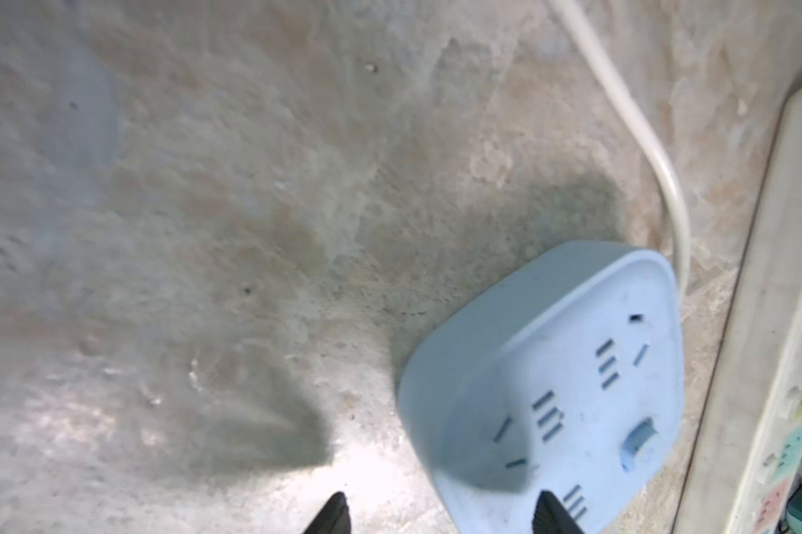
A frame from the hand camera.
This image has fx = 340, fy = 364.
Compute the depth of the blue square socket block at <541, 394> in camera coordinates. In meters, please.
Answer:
The blue square socket block at <541, 394> sits about 0.093m away.
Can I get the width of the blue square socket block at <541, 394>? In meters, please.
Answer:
roughly 0.094m
